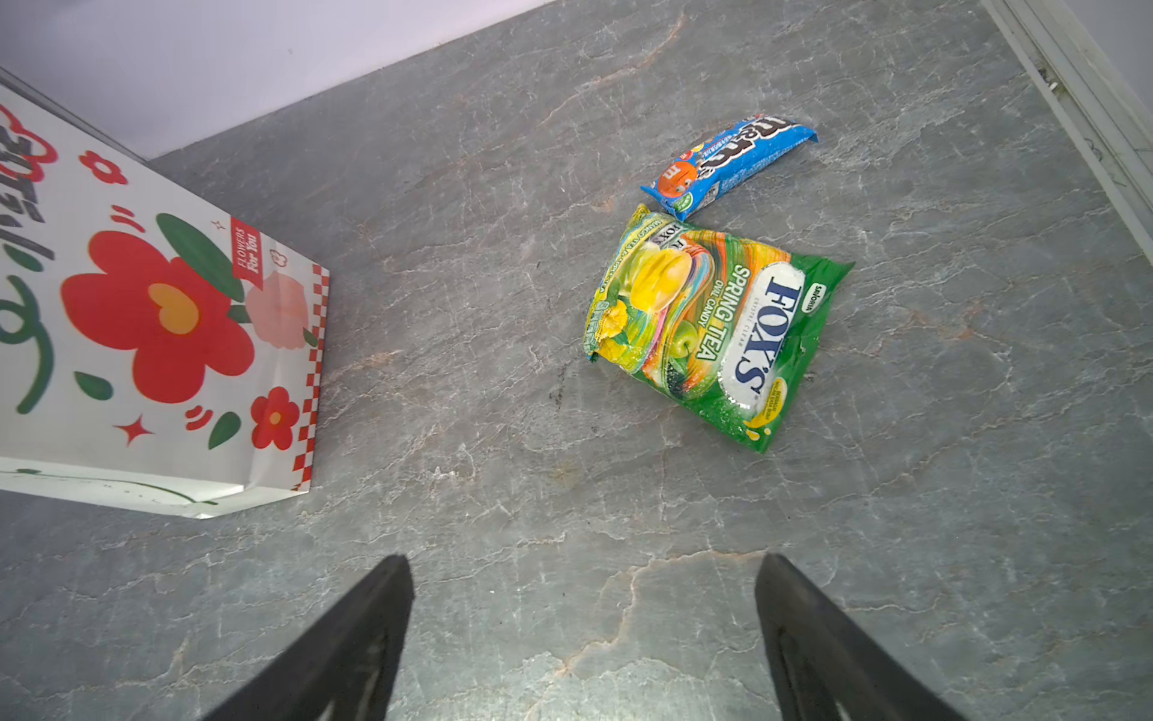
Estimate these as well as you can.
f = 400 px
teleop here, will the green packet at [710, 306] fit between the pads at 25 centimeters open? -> yes
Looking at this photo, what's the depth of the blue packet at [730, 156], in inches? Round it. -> The depth is 11 inches.
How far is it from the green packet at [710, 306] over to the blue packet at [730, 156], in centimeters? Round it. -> ~11 centimeters
